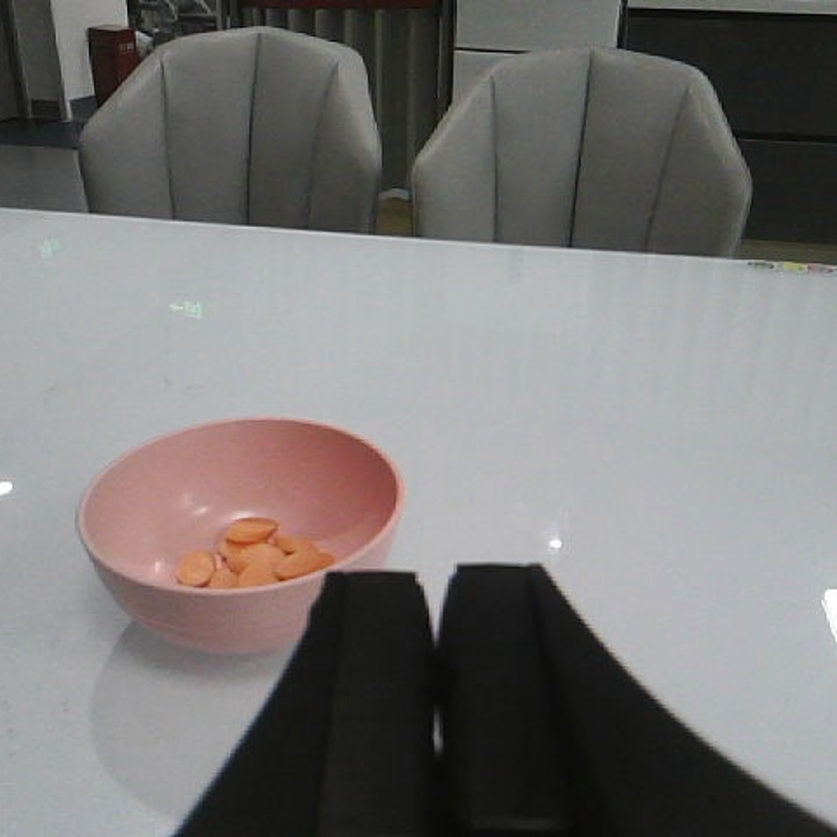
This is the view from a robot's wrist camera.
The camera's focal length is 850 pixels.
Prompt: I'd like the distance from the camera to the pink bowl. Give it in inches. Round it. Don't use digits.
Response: sixteen inches

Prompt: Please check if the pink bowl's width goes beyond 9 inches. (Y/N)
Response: N

